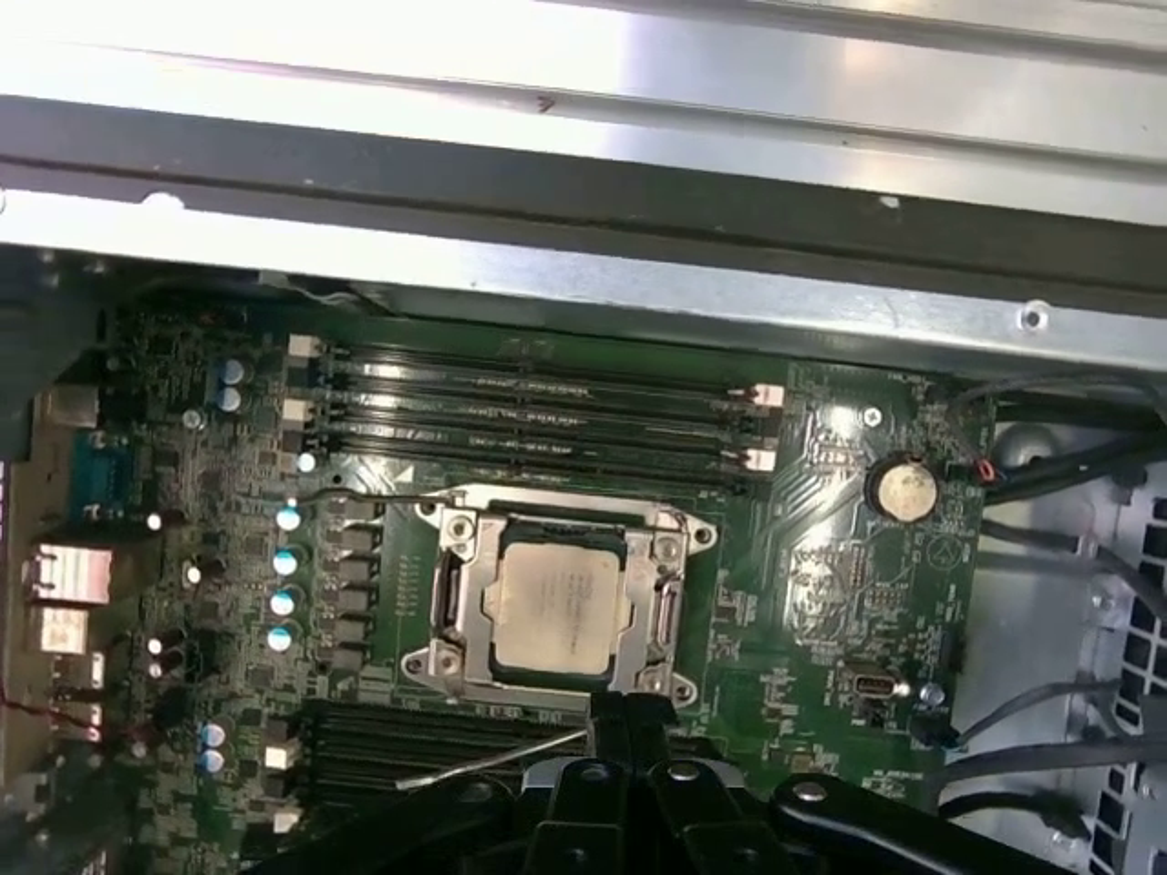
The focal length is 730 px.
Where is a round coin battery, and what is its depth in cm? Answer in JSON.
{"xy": [898, 487], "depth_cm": 24.5}
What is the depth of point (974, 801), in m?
0.264
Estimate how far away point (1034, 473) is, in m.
0.259
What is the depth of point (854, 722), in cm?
25.7
